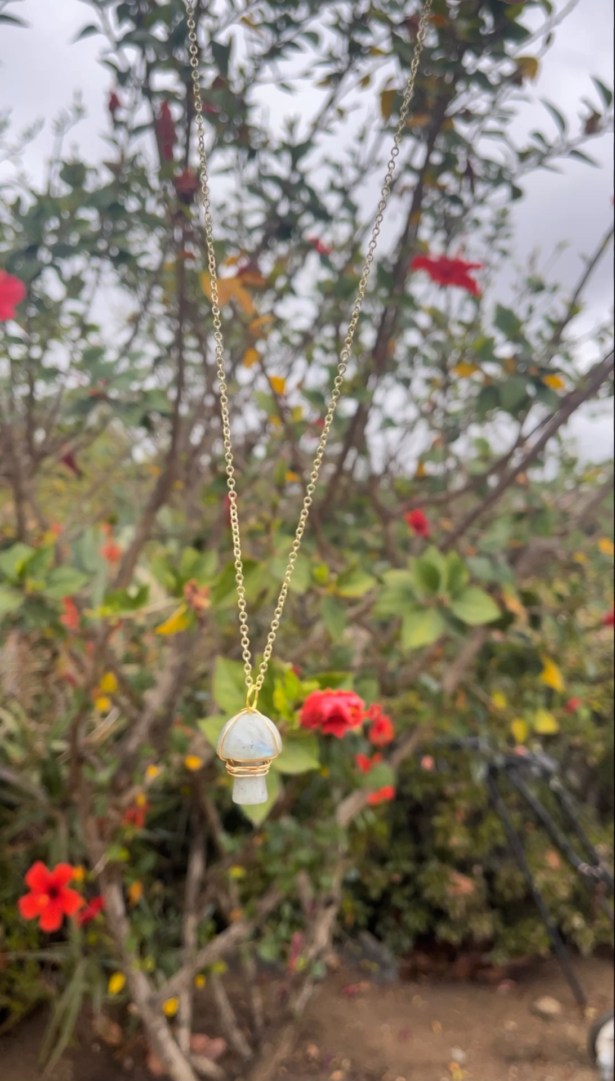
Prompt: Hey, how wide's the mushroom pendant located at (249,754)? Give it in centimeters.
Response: 1.5

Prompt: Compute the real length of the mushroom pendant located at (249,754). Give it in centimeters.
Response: 2.5

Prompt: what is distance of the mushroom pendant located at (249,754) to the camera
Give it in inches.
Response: 9.3

